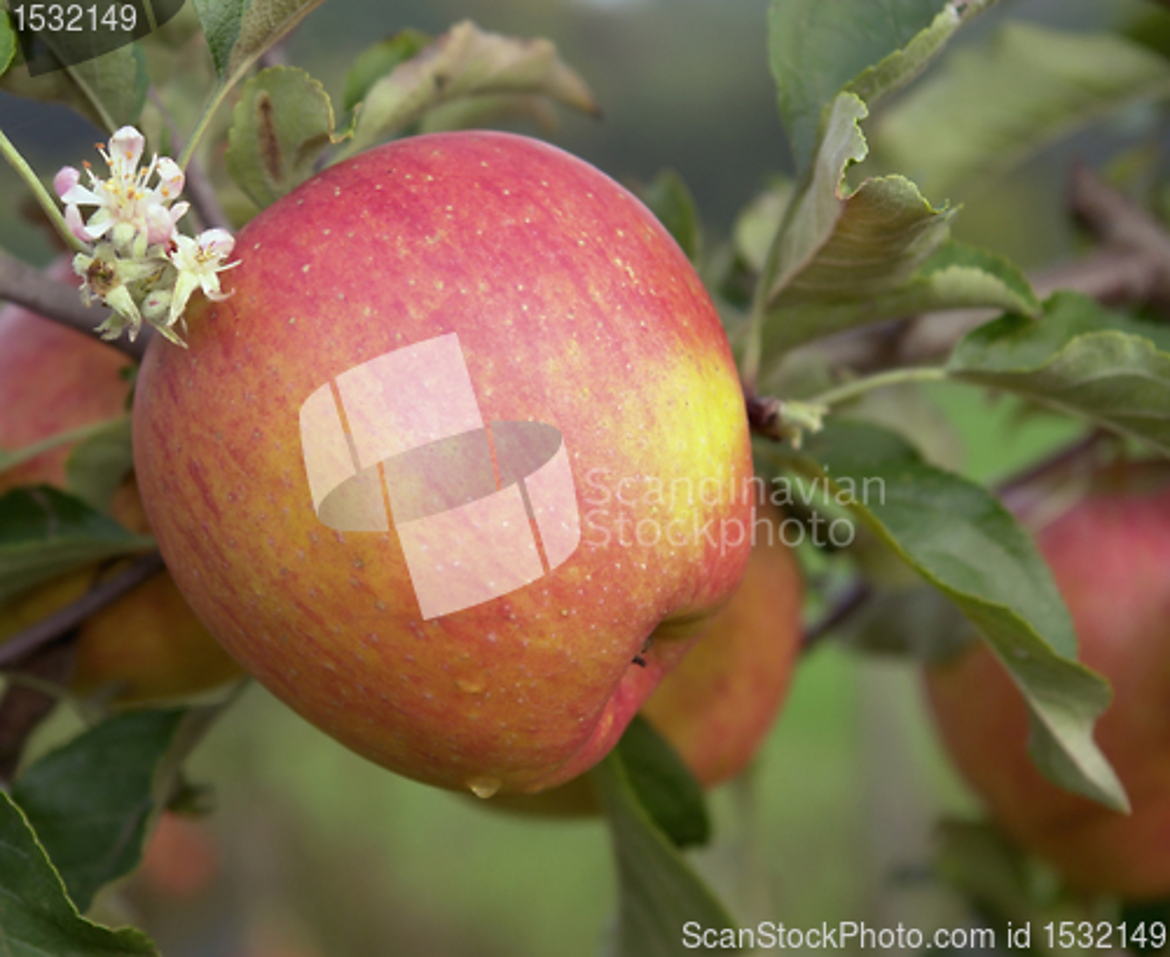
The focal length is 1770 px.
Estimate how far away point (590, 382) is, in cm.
20.5
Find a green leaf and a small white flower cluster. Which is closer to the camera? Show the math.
Green leaf: pixel (979, 586), depth ≈ 24.9 cm
Small white flower cluster: pixel (139, 242), depth ≈ 19.9 cm
Compare the depths: 19.9 < 24.9
Answer: small white flower cluster
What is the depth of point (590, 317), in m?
0.209
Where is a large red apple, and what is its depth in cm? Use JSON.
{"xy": [452, 457], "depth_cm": 20.1}
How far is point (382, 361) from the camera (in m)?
0.201
